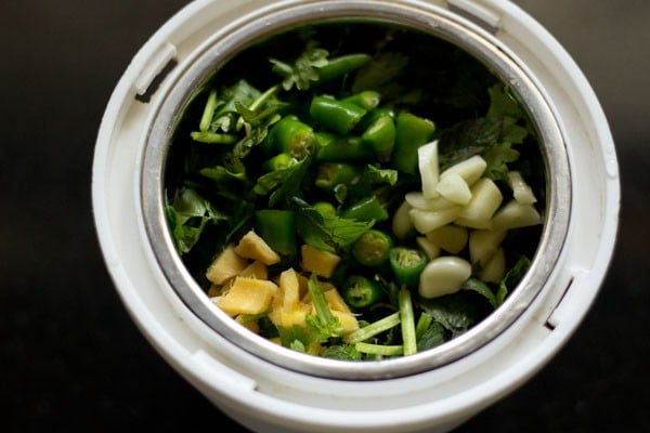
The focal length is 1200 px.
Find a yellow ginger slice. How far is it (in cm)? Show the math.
Location: (247, 297)
Opposite edges: (217, 305), (276, 288)
Span in pixels = sqrt((276 - 217)**2 + (305 - 288)**2) = 61 px
Actual span ~ 1.4 cm
Distance = focal length * actual span / span in pixels = 1200 * 1.4 / 61 = 27.5 cm
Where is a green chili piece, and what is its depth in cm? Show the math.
Location: (411, 140)
Opposite edges: (401, 170), (417, 116)
Span in pixels = sqrt((417 - 401)**2 + (170 - 116)**2) = 56 px
Actual span ~ 1.4 cm
Distance = focal length * actual span / span in pixels = 1200 * 1.4 / 56 = 30.0 cm
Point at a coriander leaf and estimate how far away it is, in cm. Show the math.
Location: (326, 227)
Opposite edges: (296, 220), (359, 236)
Span in pixels = sqrt((359 - 296)**2 + (236 - 220)**2) = 65 px
Actual span ~ 1.5 cm
Distance = focal length * actual span / span in pixels = 1200 * 1.5 / 65 = 27.7 cm
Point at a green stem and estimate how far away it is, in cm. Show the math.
Location: (407, 322)
Opposite edges: (403, 287), (411, 354)
Span in pixels = sqrt((411 - 403)**2 + (354 - 287)**2) = 67 px
Actual span ~ 1.6 cm
Distance = focal length * actual span / span in pixels = 1200 * 1.6 / 67 = 28.7 cm
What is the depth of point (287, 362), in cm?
25.5
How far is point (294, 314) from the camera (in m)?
0.272
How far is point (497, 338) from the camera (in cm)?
25.8
